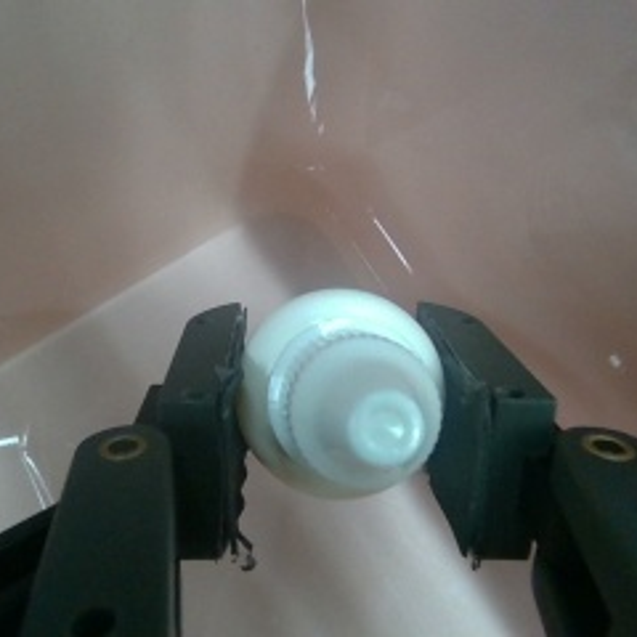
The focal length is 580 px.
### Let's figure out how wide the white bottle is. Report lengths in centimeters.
2.8

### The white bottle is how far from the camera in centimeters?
7.5

